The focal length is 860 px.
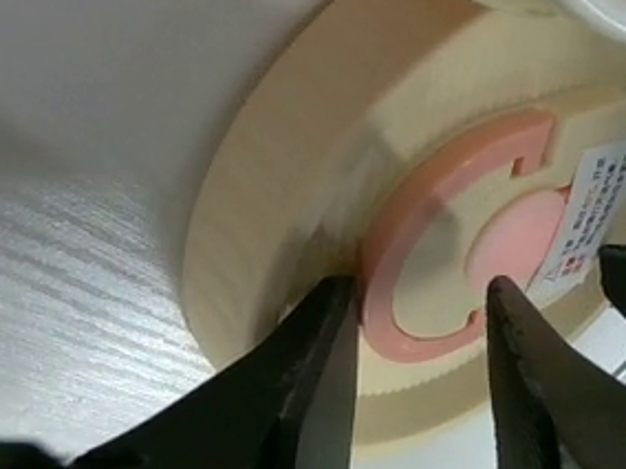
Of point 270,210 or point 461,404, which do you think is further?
point 461,404

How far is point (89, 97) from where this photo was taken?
0.389ft

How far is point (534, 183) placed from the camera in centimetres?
14.9

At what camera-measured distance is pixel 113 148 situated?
126 mm

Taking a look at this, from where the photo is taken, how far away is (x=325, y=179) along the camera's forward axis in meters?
0.122

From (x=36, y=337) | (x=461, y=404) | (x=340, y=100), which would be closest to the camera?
(x=340, y=100)

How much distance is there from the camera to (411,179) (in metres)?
0.134

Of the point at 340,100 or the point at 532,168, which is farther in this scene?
the point at 532,168

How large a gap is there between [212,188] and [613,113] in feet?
0.230

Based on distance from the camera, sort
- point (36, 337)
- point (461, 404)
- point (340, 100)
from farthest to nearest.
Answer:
point (461, 404)
point (36, 337)
point (340, 100)

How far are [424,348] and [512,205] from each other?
36 mm

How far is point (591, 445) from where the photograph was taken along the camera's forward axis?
3.01 inches

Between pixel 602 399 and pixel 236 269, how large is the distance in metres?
0.061

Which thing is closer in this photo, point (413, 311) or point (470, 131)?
point (470, 131)

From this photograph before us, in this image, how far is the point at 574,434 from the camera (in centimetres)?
7.9

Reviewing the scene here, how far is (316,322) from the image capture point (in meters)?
0.121

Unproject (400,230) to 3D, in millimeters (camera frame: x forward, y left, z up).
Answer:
(135, -14, 1)

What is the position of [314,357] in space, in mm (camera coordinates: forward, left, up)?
(107, 0, -15)

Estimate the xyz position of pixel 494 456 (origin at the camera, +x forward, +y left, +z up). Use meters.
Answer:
(0.280, -0.060, -0.072)

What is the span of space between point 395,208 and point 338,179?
15mm

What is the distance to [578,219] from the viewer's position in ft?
0.546

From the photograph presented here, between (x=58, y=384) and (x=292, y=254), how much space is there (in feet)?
0.167
